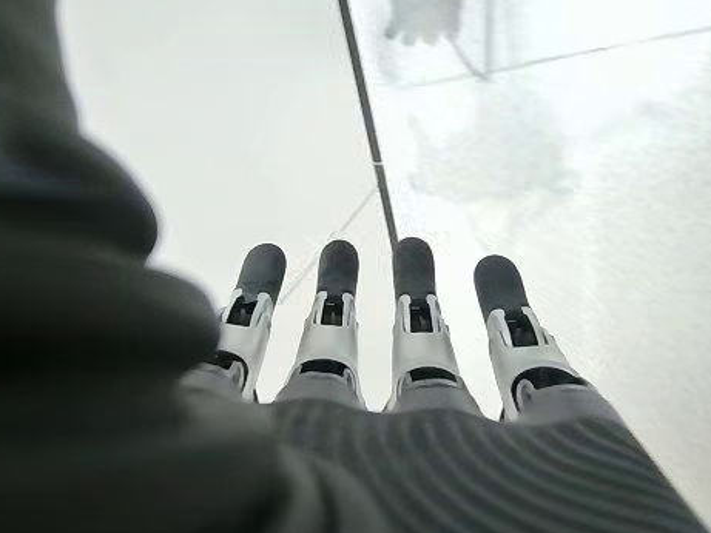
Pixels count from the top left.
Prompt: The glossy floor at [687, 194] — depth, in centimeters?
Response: 51.6

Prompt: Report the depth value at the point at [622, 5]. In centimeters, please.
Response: 46.0

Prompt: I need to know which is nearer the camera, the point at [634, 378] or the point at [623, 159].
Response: point at [623, 159]

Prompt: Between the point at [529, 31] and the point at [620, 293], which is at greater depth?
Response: point at [620, 293]

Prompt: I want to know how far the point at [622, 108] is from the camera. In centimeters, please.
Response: 49.9

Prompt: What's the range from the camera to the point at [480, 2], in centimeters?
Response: 49.2

